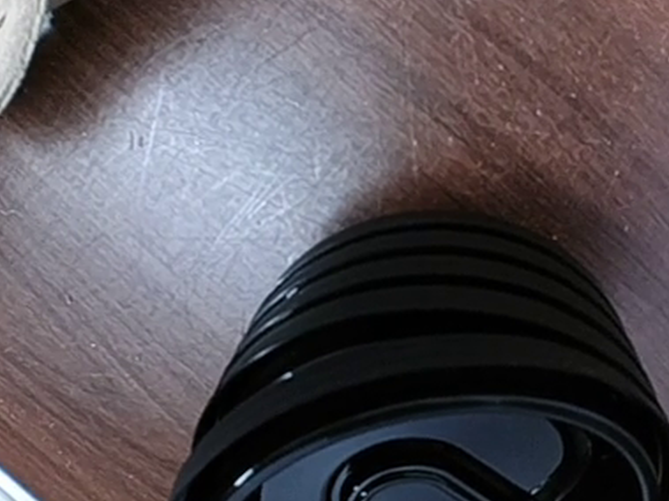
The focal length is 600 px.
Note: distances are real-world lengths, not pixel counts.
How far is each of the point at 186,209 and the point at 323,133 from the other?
42mm

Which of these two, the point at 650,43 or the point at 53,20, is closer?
the point at 650,43

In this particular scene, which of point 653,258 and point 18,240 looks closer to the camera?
point 653,258

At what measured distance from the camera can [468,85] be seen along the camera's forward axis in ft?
0.409

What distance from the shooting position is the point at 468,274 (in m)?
0.101

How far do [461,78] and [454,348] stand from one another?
0.069 meters

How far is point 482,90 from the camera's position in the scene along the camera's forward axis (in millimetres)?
124

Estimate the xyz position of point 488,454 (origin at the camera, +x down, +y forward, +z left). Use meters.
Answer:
(0.036, 0.098, -0.026)

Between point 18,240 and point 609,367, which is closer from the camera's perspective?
point 609,367

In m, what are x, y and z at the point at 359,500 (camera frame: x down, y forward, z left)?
(0.042, 0.096, -0.003)

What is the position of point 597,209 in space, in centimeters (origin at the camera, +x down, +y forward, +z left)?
(-0.9, 12.7, -6.0)

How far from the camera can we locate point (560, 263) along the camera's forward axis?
0.396 feet

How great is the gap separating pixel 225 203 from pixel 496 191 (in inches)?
2.61

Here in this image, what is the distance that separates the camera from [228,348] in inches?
6.49

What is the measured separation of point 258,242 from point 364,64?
0.169 ft

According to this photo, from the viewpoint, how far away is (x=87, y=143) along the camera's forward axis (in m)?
0.152

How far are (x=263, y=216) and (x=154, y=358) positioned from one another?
61mm

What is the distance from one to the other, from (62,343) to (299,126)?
10.9 centimetres

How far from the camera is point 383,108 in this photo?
131mm

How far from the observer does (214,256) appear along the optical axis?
155mm

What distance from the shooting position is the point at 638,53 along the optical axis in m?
0.113

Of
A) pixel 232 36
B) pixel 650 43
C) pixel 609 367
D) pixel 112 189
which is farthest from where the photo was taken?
pixel 112 189

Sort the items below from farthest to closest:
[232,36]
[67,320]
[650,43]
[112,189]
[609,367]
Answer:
1. [67,320]
2. [112,189]
3. [232,36]
4. [650,43]
5. [609,367]
